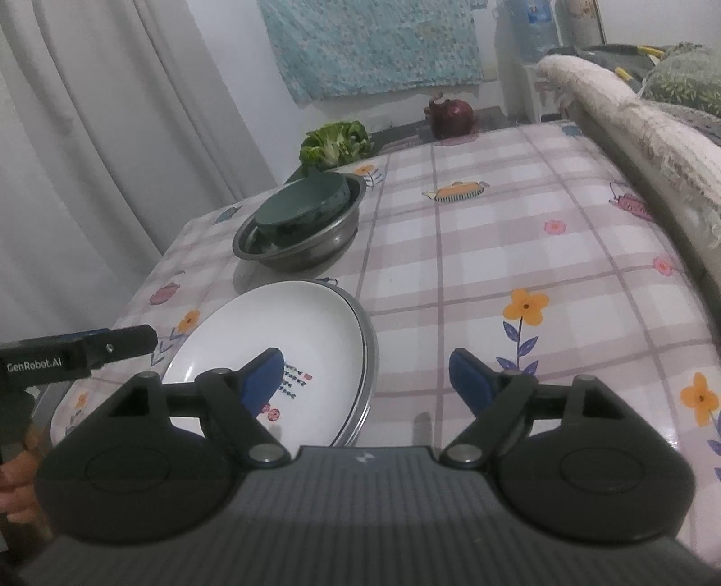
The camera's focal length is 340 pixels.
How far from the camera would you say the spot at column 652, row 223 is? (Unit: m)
0.230 meters.

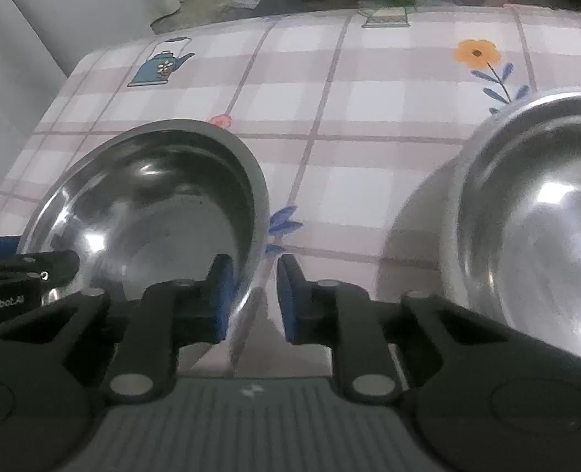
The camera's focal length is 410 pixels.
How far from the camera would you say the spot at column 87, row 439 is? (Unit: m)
0.045 meters.

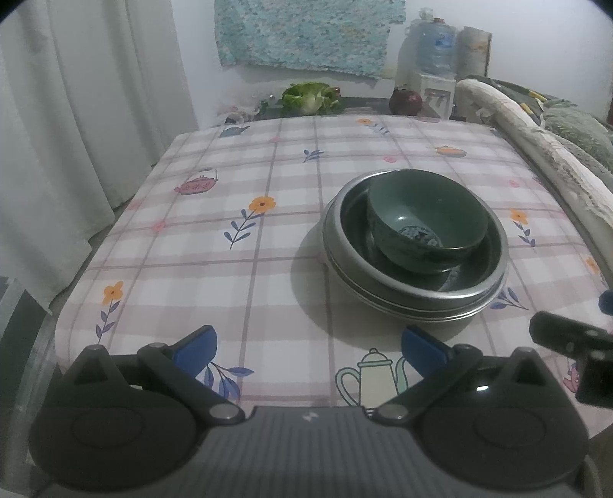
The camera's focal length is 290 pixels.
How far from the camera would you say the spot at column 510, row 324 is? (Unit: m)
0.222 meters.

